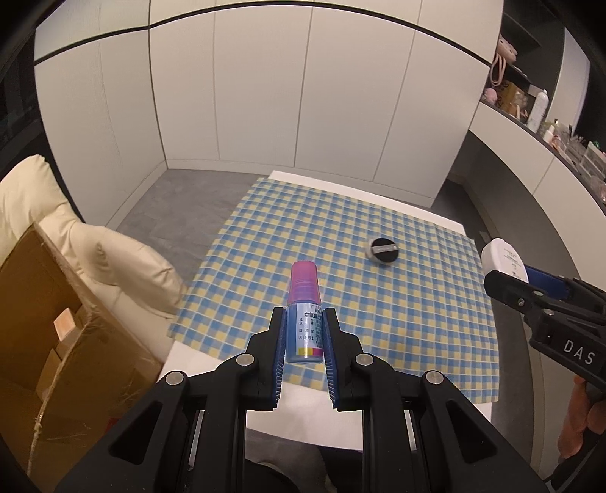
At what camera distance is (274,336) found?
0.297 ft

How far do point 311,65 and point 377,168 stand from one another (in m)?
0.67

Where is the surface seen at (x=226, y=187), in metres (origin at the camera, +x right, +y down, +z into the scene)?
(-0.424, -0.389, 1.238)

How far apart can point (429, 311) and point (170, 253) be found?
999 mm

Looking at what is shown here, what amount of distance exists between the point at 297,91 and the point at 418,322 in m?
1.10

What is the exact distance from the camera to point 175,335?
0.956 ft

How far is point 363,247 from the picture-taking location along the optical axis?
0.44m

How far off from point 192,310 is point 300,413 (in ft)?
0.70

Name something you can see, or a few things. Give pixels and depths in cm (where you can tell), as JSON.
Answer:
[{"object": "cream cushion", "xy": [94, 242]}, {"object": "white table", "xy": [191, 361], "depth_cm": 27.2}, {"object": "open cardboard box", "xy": [45, 322]}, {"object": "small black round compact", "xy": [382, 251], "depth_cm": 39.3}, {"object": "pink cap", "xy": [303, 296], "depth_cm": 12.2}]

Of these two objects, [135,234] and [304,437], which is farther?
[135,234]

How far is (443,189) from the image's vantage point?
5.068 ft

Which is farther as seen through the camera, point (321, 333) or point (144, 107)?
point (144, 107)

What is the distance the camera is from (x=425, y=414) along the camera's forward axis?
50 millimetres

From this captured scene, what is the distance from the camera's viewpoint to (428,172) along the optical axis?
115.1 cm

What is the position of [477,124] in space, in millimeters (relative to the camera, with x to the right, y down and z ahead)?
(903, -672, 784)

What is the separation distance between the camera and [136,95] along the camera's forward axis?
2.609ft

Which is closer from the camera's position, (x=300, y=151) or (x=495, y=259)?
(x=495, y=259)

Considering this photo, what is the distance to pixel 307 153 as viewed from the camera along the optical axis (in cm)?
120.4
